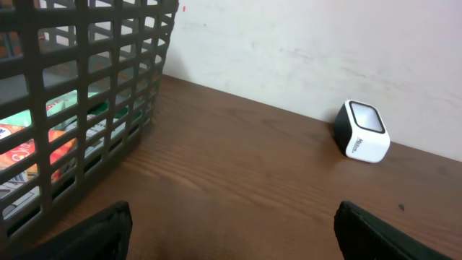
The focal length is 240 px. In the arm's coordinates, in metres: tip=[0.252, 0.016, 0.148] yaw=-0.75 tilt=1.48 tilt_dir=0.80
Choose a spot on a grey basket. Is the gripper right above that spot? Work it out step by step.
Grey basket: pixel (85, 46)
Spot straight below the gripper: below the image
Error right in the image ≈ -0.112 m
Error up in the image ≈ 0.107 m
Image right, in the arm's axes = (cos(yaw), sin(yaw)) = (cos(-0.75), sin(-0.75)) = (0.732, -0.682)
Image up, in the arm's axes = (-sin(yaw), cos(yaw)) = (0.682, 0.732)
Move = error right × image right + error up × image up = -0.112 × (0.732, -0.682) + 0.107 × (0.682, 0.732) = (-0.009, 0.155) m
New position = tip + move = (0.252, 0.016) + (-0.009, 0.155) = (0.243, 0.171) m
Length of the move = √((-0.009)² + 0.155²) = 0.155 m
Lined up (within 0.02 m)? 0.155 ≥ 0.02, so no
